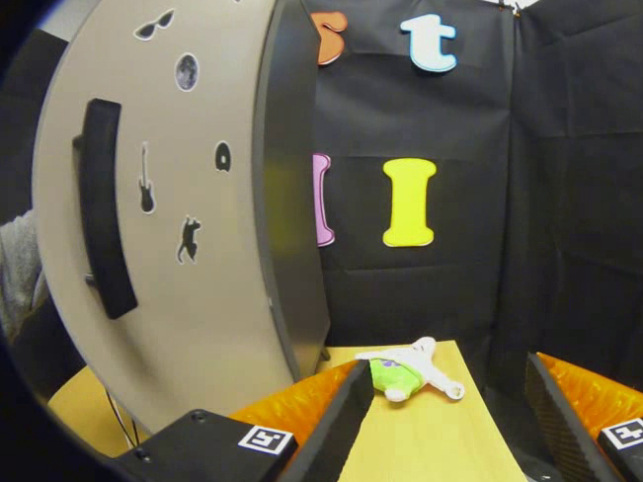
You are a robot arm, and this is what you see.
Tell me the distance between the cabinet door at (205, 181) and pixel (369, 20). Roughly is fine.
around 83 centimetres
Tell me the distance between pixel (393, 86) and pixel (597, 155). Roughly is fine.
around 59 centimetres
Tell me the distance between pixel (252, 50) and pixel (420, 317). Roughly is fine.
around 92 centimetres
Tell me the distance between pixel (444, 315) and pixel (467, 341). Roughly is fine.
around 15 centimetres
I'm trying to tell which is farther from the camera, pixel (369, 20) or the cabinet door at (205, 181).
pixel (369, 20)
